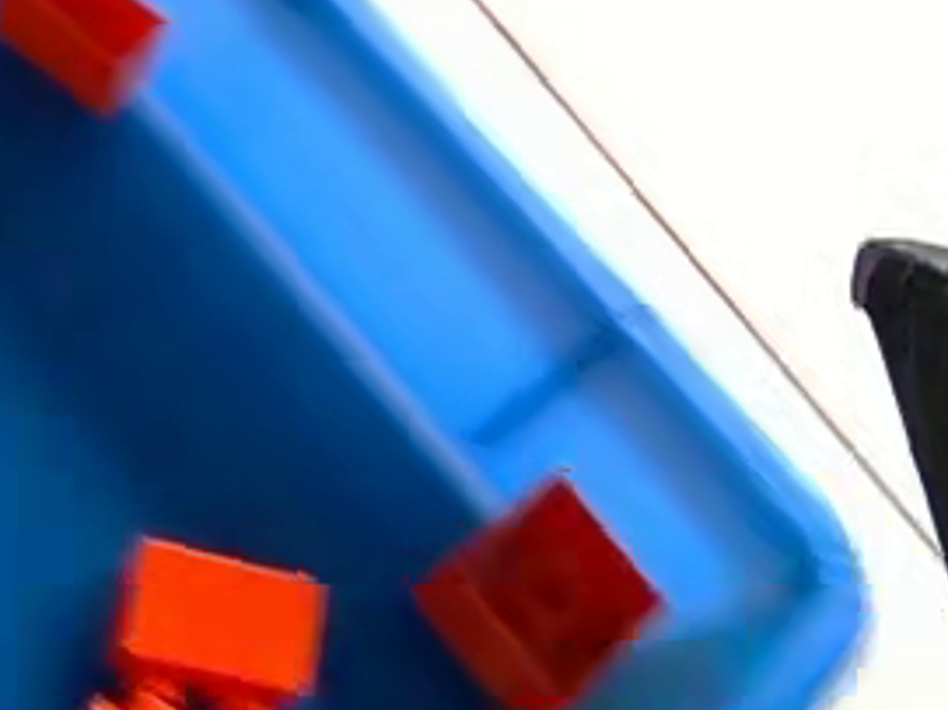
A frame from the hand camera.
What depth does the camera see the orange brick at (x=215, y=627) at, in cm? ~21.1cm.
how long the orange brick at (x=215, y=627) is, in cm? ~3.1cm.
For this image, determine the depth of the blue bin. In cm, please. ~26.0cm.
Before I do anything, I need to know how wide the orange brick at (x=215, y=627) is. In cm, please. ~2.1cm.
